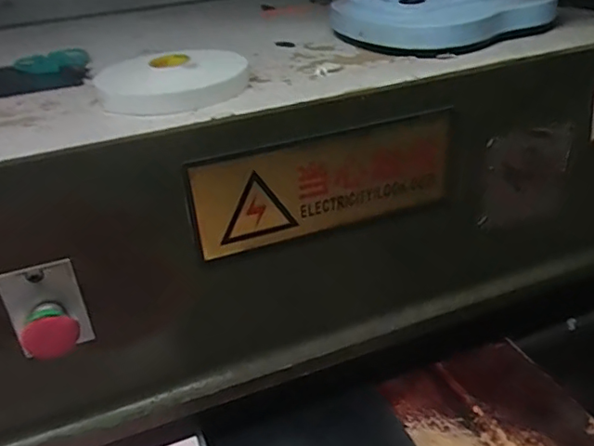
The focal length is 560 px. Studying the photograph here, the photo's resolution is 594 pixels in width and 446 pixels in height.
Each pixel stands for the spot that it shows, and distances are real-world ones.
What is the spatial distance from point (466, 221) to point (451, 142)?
0.102m

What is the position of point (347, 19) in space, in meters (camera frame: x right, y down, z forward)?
(0.059, -0.238, 0.654)

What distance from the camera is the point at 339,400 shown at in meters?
0.644

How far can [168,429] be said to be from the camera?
0.583 metres

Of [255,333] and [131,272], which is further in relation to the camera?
[255,333]

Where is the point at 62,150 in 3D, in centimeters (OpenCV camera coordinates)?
(-18.9, -5.9, 45.1)

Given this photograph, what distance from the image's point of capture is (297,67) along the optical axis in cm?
59.3

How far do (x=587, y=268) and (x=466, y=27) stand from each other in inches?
14.19

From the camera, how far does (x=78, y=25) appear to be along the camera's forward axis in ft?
2.599

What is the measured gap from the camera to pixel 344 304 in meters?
0.606

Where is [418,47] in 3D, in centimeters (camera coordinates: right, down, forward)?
(12.5, -18.1, 57.7)

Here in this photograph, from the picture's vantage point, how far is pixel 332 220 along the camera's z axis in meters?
0.559

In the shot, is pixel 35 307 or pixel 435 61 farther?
pixel 435 61

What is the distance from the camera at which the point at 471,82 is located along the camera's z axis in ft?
1.758

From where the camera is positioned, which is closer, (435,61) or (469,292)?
(435,61)

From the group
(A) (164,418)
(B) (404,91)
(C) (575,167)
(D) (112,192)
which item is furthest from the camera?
(C) (575,167)

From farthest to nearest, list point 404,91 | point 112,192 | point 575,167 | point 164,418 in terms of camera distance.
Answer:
1. point 575,167
2. point 164,418
3. point 404,91
4. point 112,192

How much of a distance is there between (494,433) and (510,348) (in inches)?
4.84

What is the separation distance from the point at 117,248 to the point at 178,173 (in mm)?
85

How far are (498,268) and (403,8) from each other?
0.321m

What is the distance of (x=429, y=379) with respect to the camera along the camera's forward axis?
0.675 meters

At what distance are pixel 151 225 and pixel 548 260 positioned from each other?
0.487 meters

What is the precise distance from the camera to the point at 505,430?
0.623 metres
